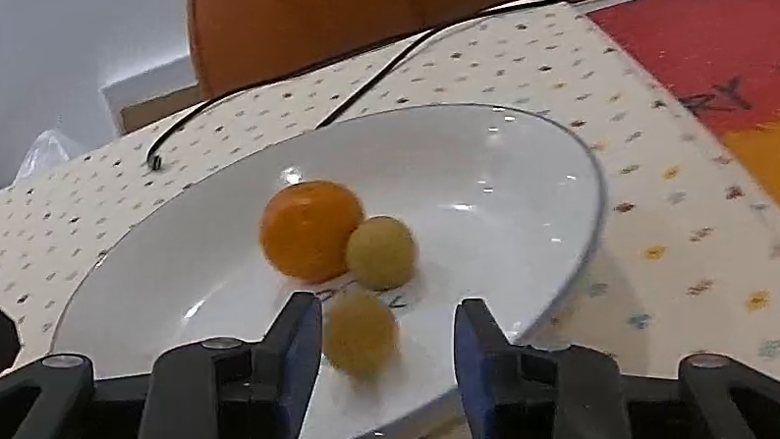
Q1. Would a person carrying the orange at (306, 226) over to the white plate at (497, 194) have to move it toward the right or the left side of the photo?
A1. Right.

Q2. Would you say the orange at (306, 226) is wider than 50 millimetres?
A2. No.

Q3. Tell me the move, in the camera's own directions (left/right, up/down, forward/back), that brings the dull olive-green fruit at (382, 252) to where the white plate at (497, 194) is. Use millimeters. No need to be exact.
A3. Right by 45 millimetres, then up by 19 millimetres, then forward by 20 millimetres.

